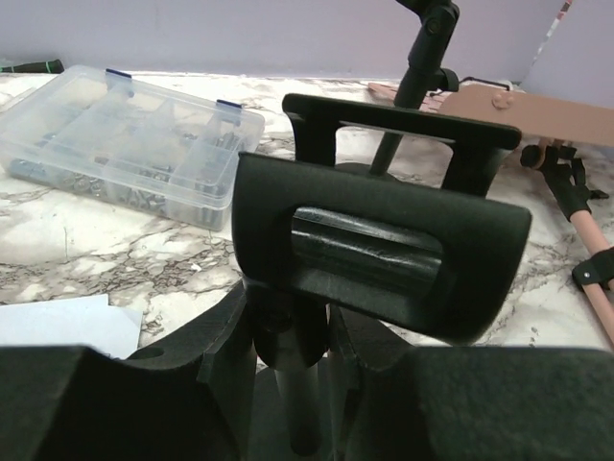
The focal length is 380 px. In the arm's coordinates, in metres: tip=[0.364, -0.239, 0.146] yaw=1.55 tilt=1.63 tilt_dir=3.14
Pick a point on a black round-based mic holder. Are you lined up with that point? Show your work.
Black round-based mic holder: at (384, 250)
Going straight down, the gripper lands at: (258, 401)
Offset right in the image ≈ 0.008 m
Offset up in the image ≈ -0.040 m, ignoring height (the point only appears above the landing spot because of the viewpoint)
Image right, in the arm's axes = (cos(yaw), sin(yaw)) = (cos(1.55), sin(1.55)) = (0.021, 1.000)
Image up, in the arm's axes = (-sin(yaw), cos(yaw)) = (-1.000, 0.021)
Move = offset right × image right + offset up × image up = 0.008 × (0.021, 1.000) + (-0.040) × (-1.000, 0.021) = (0.040, 0.007) m
New position = tip + move = (0.364, -0.239) + (0.040, 0.007) = (0.404, -0.232) m
Distance to move = √(0.040² + 0.007²) = 0.041 m
Lined up (within 0.02 m)? 0.041 ≥ 0.02, so no
